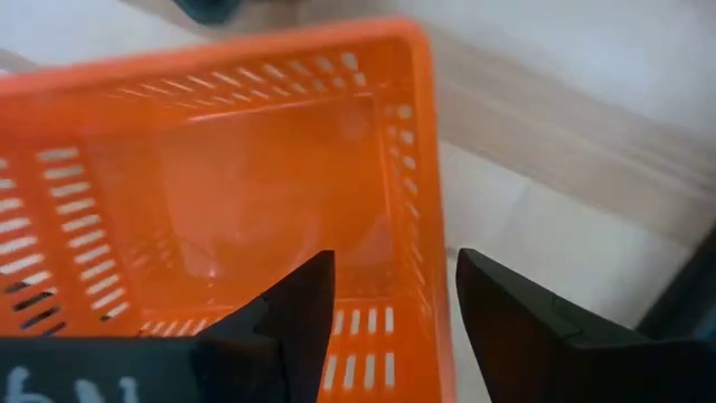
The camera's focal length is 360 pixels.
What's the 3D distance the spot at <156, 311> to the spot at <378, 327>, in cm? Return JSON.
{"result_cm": 11.1}
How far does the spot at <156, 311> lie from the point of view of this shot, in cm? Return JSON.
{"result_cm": 17.7}
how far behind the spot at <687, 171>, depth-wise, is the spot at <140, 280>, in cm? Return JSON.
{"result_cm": 3.3}
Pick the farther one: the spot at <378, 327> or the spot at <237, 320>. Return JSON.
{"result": "spot at <378, 327>"}
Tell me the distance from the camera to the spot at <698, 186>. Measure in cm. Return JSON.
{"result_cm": 14.0}
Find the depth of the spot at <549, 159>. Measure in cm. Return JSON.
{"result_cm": 14.2}
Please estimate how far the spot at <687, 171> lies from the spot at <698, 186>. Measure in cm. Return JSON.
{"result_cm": 0.8}
